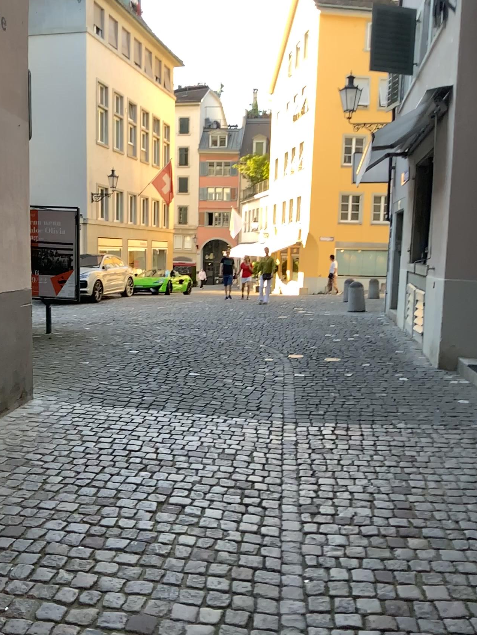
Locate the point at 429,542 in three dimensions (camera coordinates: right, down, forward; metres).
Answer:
(0.87, 1.02, 2.75)

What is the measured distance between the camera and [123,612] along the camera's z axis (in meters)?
2.14

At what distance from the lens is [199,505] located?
10.1ft

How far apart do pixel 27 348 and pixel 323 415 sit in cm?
241

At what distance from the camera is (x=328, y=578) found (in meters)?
2.45

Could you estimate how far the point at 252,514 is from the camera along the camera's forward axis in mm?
3025

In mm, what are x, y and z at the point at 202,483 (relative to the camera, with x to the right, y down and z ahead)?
(-203, 930, 3365)

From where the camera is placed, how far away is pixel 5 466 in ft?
11.2

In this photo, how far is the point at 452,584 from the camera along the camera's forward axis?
240 cm

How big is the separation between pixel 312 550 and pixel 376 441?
64.0 inches

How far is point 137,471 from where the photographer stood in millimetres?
3453

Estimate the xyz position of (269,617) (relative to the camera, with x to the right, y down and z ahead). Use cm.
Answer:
(11, 109, 218)

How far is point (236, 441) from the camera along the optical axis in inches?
164

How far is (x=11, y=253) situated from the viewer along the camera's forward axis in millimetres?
4204

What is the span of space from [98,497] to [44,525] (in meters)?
0.37

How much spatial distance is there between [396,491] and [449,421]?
1.55 meters
